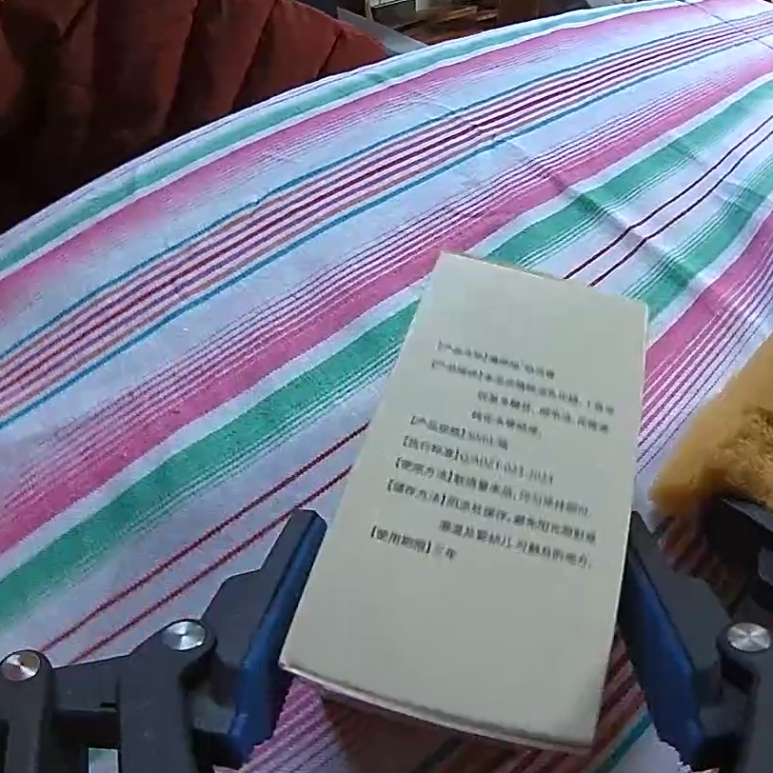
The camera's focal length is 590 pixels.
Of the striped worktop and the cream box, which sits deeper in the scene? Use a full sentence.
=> Seen from the camera, of the striped worktop and the cream box the further one is the striped worktop.
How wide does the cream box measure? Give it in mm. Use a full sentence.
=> A gripper closing on the cream box needs an opening of about 49 millimeters.
